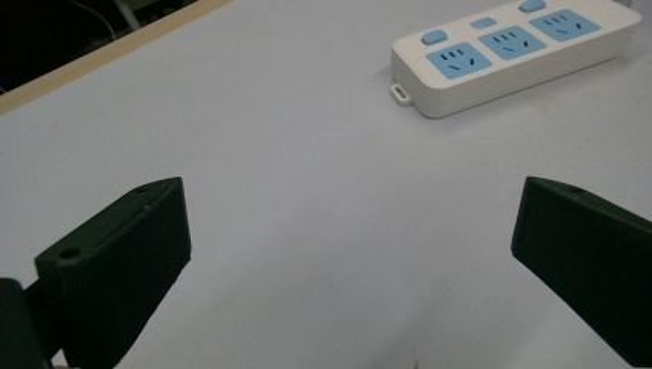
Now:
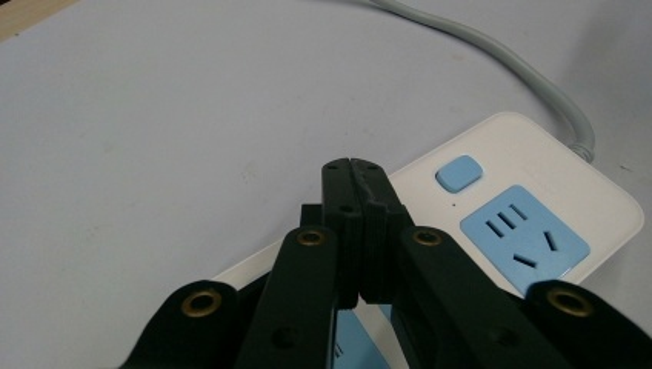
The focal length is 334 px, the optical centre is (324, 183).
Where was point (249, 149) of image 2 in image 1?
[411, 16]
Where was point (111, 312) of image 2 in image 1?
[344, 68]
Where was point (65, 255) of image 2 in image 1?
[319, 52]
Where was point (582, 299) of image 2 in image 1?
on the gripper
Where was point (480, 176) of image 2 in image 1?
[544, 3]
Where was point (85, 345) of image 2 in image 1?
[333, 77]
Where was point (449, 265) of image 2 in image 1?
on the gripper
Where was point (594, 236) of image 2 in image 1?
[604, 22]
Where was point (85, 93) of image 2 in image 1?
out of view
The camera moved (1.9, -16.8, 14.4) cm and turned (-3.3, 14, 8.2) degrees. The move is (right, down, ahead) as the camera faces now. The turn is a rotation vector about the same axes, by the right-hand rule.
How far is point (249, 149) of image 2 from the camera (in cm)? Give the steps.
Match in image 1: (411, 16)
Lens distortion: small
Corrected for the turn = (411, 16) rotated by (3.3, -14, -8.2) degrees = (303, -9)
Shift in y = -9 - 149 = -158 px
Pixels from centre = -9 - 183 = -192 px
Depth = (focal length · move down - pixels from centre · move ahead) / shift = (334 · (-16.8) - (-192) · 14.4) / (-158) = (-5611.2 - (-2764.8)) / (-158) = -2846.4 / (-158) = 18.0 cm
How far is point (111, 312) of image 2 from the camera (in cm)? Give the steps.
Match in image 1: (344, 68)
Lens distortion: small
Corrected for the turn = (344, 68) rotated by (3.3, -14, -8.2) degrees = (242, 47)
Shift in y = 47 - 312 = -265 px
Pixels from centre = 47 - 183 = -136 px
Depth = (focal length · move down - pixels from centre · move ahead) / shift = (334 · (-16.8) - (-136) · 14.4) / (-265) = (-5611.2 - (-1958.4)) / (-265) = -3652.8 / (-265) = 13.8 cm
